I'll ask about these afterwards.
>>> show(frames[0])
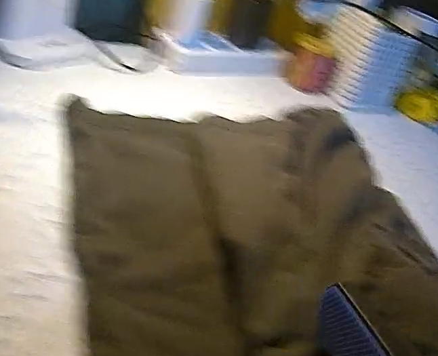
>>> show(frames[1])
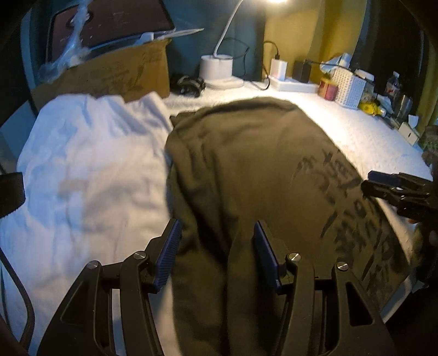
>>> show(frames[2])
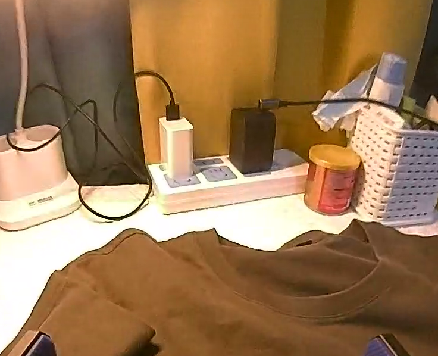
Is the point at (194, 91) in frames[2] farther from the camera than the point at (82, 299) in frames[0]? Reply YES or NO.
YES
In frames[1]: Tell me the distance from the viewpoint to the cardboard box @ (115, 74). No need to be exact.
about 21cm
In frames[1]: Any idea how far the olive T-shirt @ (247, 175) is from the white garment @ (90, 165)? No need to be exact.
about 16cm
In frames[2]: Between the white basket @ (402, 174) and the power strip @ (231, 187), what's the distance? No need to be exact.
about 18cm
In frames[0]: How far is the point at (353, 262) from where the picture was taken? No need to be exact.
about 26cm
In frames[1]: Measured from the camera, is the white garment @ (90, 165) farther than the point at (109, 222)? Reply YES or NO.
YES
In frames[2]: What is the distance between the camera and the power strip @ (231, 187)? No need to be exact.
about 39cm
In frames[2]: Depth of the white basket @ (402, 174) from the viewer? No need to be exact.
about 34cm
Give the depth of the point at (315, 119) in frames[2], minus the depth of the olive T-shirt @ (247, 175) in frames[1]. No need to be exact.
25cm
